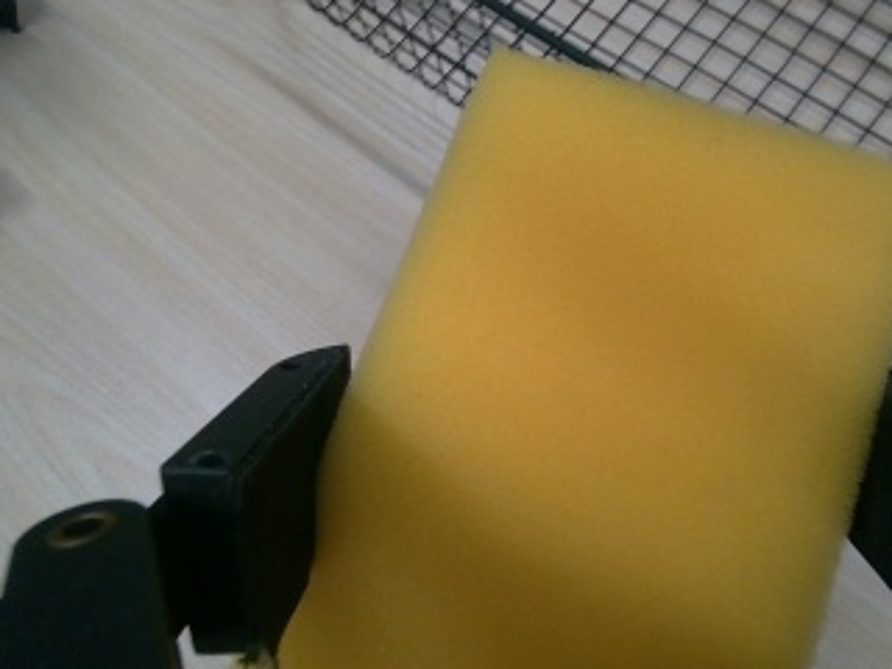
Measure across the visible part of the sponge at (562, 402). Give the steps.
Actual size ≈ 6.2 cm
Edges: (365, 349), (857, 482)
Size in pixels = sqrt((857 - 365)^2 + (482 - 349)^2) = 510 px
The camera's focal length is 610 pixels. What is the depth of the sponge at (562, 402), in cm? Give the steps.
Depth = focal length * actual size / size in pixels = 610 * 6.2 / 510 = 7.4 cm
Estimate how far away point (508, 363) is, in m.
0.074
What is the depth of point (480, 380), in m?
0.074
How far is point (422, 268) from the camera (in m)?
0.078
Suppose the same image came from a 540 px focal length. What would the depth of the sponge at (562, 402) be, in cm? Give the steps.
Depth = focal length * actual size / size in pixels = 540 * 6.2 / 510 = 6.6 cm
